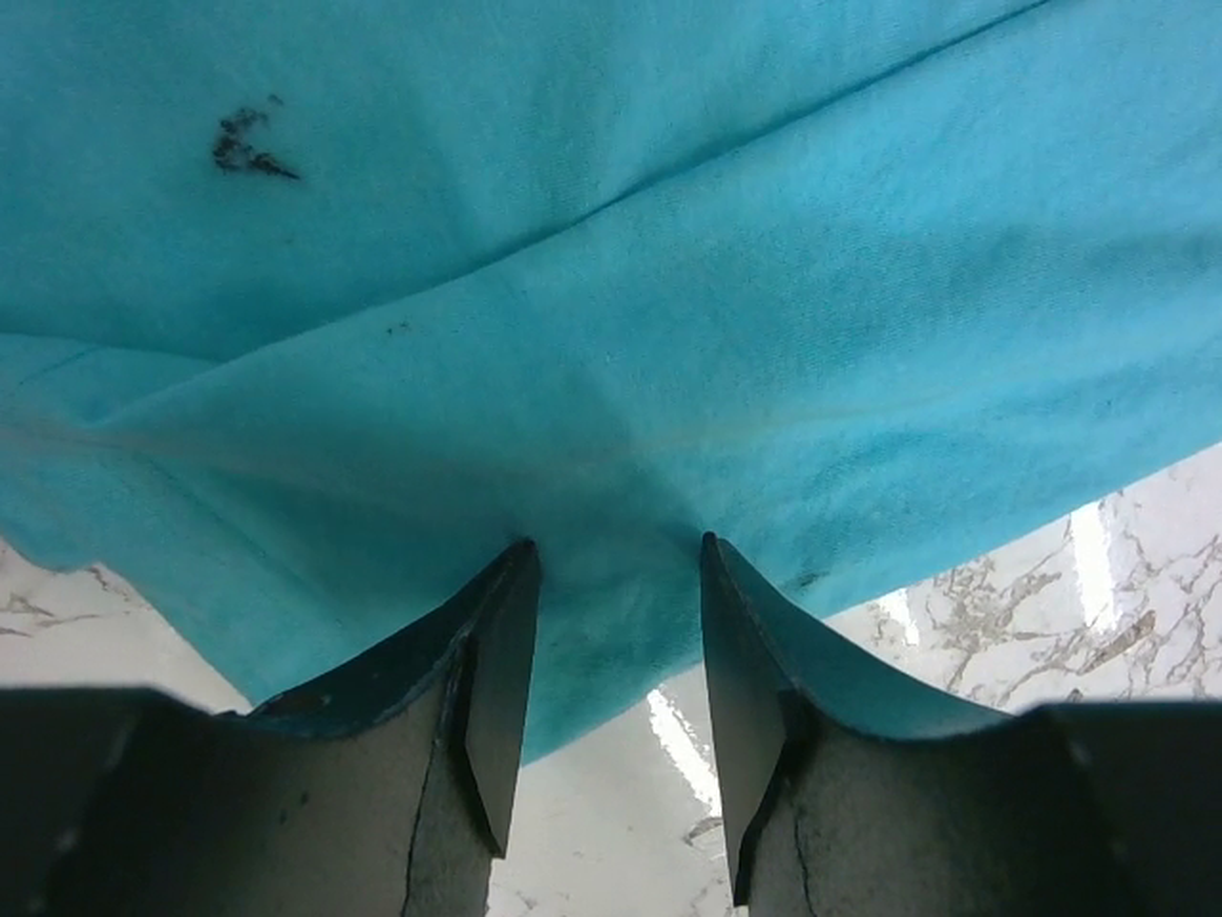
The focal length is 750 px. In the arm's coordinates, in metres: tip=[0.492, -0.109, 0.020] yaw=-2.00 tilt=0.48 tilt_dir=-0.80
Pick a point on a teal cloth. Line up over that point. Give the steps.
Teal cloth: at (842, 285)
Going straight down, the gripper lands at: (612, 551)
Gap right in the picture ≈ 0.041 m
Gap up in the picture ≈ 0.053 m
Picture right, in the arm's axes = (cos(yaw), sin(yaw)) = (cos(-2.00), sin(-2.00)) = (-0.416, -0.909)
Picture up, in the arm's axes = (-sin(yaw), cos(yaw)) = (0.909, -0.416)
Move = gap right × picture right + gap up × picture up = 0.041 × (-0.416, -0.909) + 0.053 × (0.909, -0.416) = (0.031, -0.059) m
Target = tip + move = (0.492, -0.109) + (0.031, -0.059) = (0.523, -0.168) m
Length of the move = √(0.031² + (-0.059)²) = 0.067 m
Lined up before moving (within 0.02 m)? 0.067 ≥ 0.02, so no
